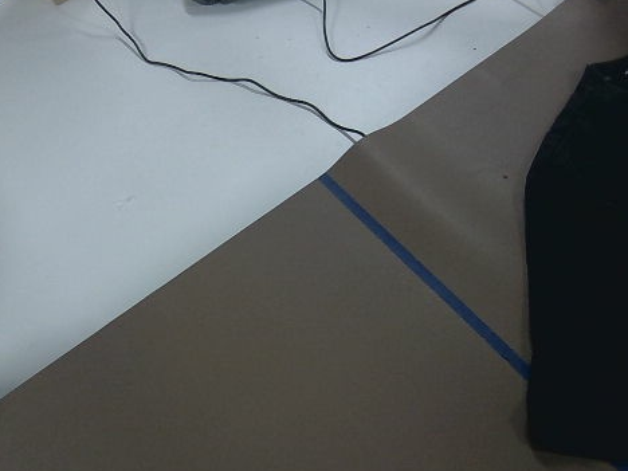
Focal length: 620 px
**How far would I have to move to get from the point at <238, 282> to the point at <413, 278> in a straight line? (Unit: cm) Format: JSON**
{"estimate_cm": 15.0}

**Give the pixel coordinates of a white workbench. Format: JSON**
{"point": [67, 136]}

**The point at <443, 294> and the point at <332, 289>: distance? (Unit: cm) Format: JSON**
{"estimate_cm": 9.2}

